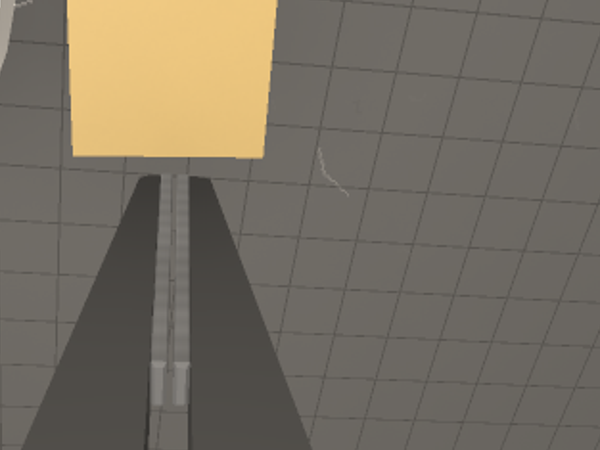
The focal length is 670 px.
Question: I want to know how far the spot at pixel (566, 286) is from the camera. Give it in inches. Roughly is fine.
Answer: 7

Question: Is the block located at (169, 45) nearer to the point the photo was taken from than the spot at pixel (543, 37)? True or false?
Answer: True

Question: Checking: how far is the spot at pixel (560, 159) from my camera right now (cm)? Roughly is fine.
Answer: 16

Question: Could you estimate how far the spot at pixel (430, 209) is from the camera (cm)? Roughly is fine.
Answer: 16

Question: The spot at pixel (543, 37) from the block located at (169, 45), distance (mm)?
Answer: 83

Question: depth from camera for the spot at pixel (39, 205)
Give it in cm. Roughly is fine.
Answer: 14

